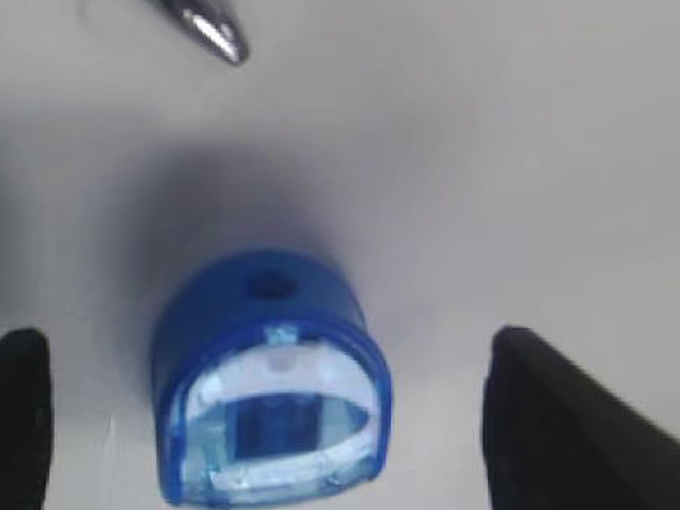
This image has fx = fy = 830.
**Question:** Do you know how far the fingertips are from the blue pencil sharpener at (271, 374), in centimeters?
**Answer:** 0.4 cm

